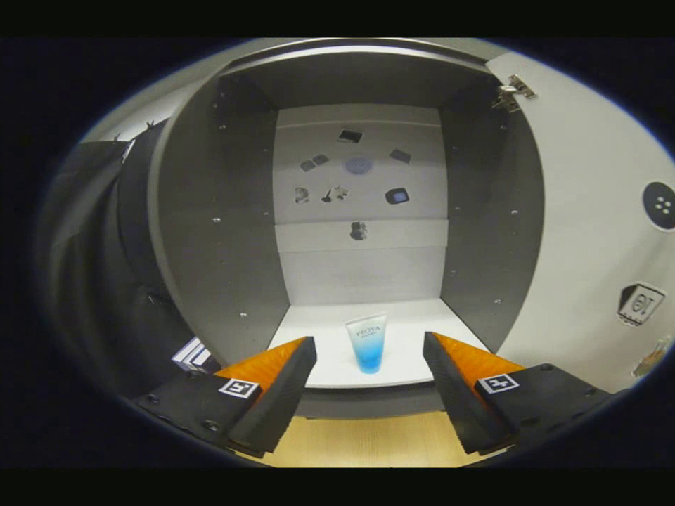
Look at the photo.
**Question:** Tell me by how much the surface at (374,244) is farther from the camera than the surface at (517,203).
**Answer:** approx. 25.7 cm

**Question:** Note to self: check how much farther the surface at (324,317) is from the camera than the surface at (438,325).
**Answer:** approx. 7.2 cm

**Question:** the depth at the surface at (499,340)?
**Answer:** approx. 24.2 cm

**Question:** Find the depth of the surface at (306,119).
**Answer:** approx. 39.9 cm

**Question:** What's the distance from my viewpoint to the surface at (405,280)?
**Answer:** approx. 48.2 cm

